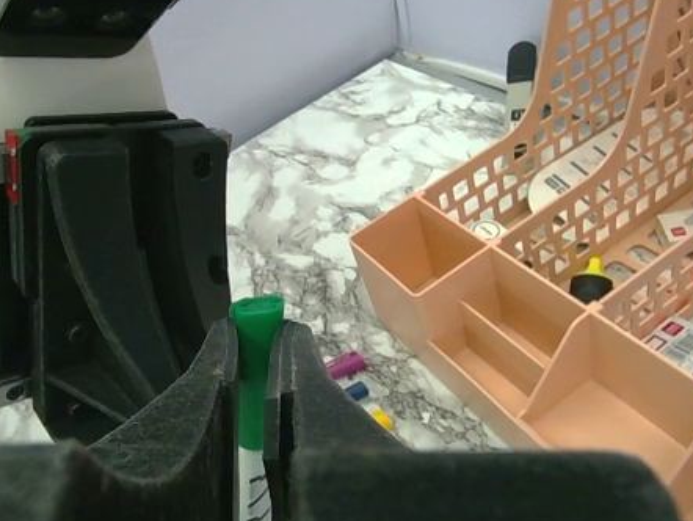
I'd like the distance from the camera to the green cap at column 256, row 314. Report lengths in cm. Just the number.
13.5
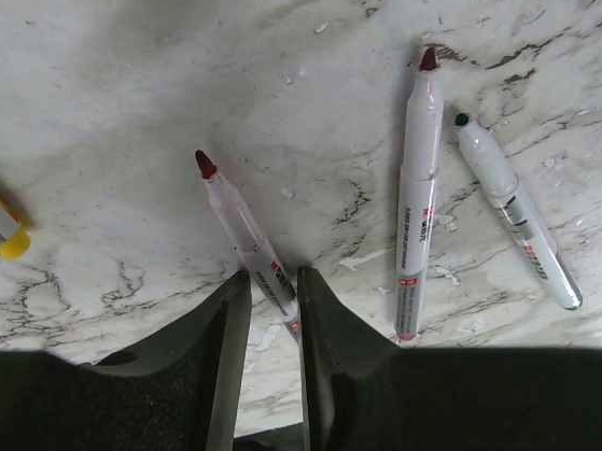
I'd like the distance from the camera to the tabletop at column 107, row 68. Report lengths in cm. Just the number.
8.4
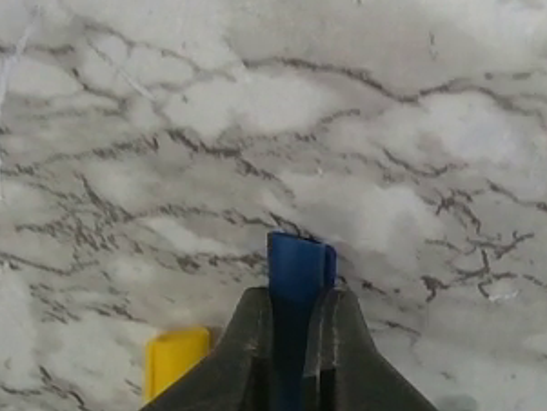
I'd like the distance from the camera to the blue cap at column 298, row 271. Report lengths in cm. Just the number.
14.2
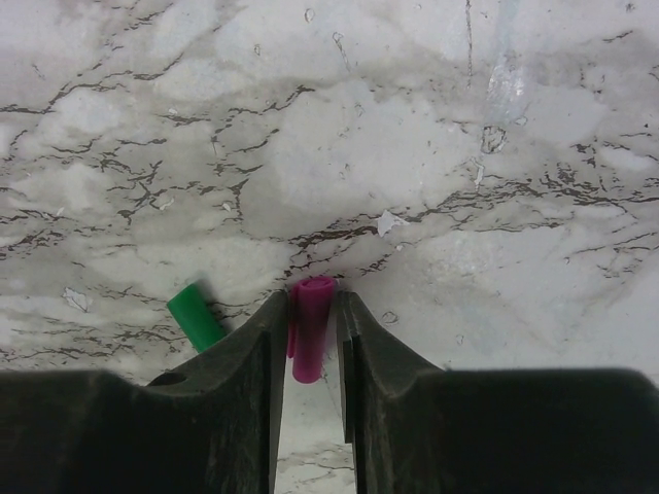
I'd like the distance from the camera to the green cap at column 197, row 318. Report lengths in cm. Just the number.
14.6
